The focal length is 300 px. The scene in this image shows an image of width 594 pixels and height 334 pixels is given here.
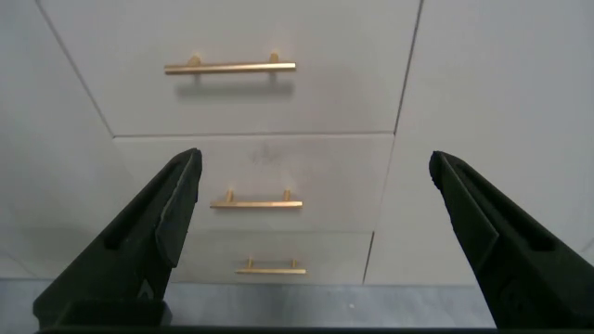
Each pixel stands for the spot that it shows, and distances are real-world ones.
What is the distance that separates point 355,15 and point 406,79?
8.8 cm

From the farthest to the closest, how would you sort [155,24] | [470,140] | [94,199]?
[94,199] → [470,140] → [155,24]

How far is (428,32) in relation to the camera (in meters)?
0.277

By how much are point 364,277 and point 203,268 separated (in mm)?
326

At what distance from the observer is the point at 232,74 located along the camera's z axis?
31.8cm

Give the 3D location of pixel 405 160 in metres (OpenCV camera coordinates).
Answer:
(0.141, -0.009, 0.392)

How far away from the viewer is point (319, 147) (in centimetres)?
38.0

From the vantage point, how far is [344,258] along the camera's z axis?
0.562m

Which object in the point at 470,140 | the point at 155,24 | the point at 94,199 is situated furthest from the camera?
the point at 94,199

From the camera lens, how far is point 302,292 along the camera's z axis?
750 millimetres

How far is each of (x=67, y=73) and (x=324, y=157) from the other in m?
0.305

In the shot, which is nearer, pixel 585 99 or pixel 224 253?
pixel 585 99

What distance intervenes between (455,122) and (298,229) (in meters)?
0.284

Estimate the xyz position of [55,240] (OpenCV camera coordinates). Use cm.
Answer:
(-46.1, 13.9, 57.0)

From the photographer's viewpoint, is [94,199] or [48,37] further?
[94,199]

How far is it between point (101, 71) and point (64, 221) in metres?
0.343

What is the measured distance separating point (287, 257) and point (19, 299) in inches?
30.53

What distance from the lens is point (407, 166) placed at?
398 millimetres

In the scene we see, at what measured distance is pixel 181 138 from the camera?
0.378 m

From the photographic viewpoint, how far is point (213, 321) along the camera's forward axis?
0.726 metres

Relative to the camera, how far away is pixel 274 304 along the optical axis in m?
0.736

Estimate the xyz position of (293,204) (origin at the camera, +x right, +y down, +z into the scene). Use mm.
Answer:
(-4, 54, 442)
